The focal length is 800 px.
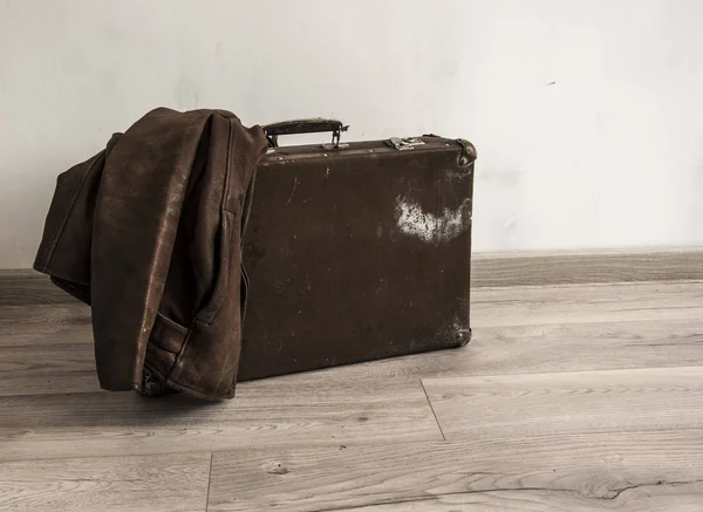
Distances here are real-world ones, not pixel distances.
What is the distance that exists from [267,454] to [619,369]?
67 centimetres

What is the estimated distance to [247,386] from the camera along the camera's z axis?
1405 millimetres

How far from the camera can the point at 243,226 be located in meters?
1.31

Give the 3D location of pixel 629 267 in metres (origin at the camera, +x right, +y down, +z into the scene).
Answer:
(0.66, 0.03, 1.91)

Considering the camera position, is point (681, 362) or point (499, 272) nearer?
point (681, 362)

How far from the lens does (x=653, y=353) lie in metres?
1.52

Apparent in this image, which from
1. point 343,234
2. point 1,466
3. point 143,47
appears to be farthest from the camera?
point 143,47

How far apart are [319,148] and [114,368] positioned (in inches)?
20.4

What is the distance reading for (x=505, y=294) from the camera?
6.09 feet

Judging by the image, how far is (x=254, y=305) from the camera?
1.38 metres

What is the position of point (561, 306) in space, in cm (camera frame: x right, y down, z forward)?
(46, 11, 178)

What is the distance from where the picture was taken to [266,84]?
1.70 meters

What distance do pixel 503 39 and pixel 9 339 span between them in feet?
3.94

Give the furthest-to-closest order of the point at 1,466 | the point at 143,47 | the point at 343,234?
the point at 143,47 > the point at 343,234 > the point at 1,466

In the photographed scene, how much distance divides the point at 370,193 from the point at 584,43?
69cm

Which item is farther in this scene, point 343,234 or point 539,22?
point 539,22

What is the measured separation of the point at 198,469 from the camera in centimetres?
114

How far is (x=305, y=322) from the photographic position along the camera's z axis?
1.42 meters

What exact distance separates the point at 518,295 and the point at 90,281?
3.24 ft

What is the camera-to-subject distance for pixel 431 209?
146 centimetres

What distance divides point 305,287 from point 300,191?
0.56 feet

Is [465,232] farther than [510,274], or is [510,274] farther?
[510,274]

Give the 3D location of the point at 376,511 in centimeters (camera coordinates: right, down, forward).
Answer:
(3, 33, 104)
